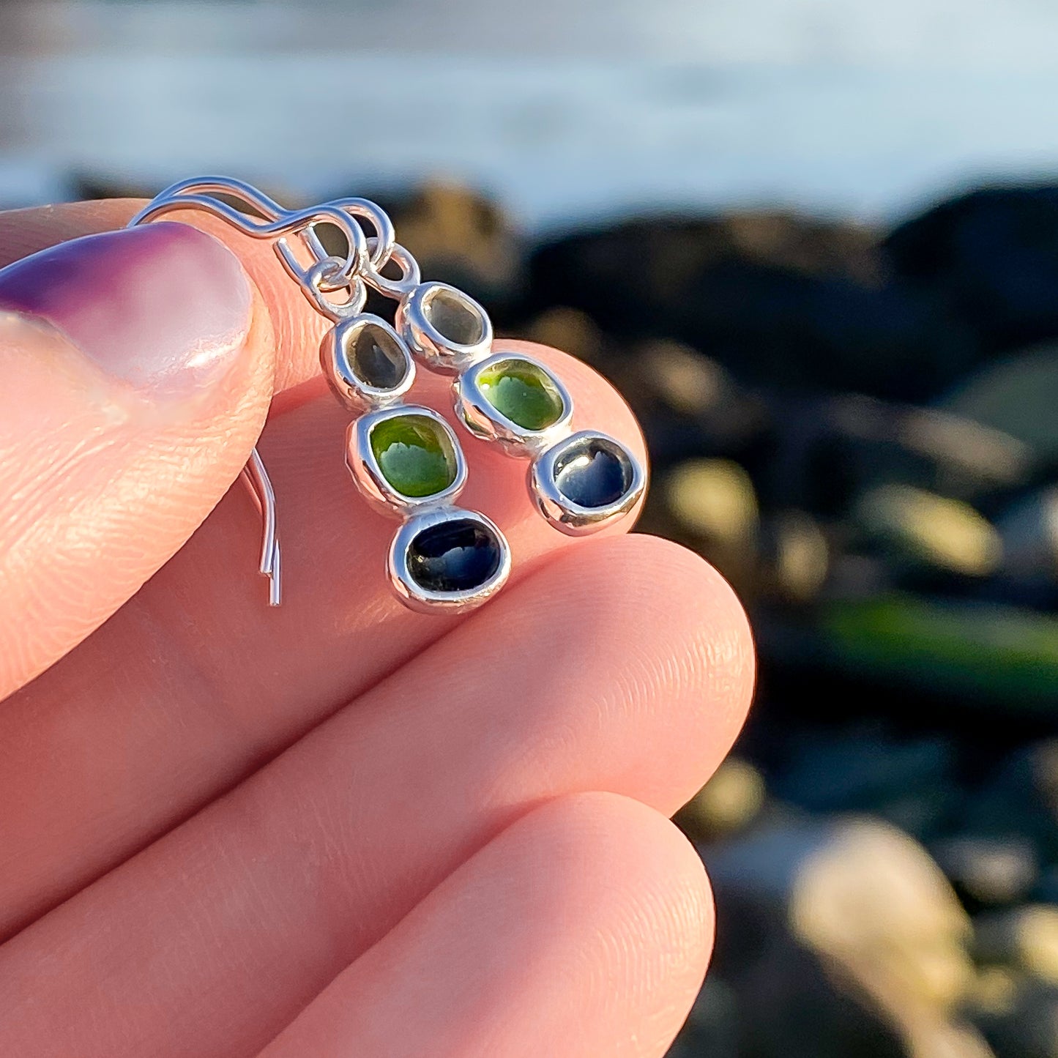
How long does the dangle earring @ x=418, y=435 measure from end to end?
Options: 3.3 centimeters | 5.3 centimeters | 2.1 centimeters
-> 3.3 centimeters
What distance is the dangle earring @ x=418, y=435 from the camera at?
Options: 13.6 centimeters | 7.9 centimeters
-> 13.6 centimeters
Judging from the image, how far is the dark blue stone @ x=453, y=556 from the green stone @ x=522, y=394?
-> 1.3 centimeters
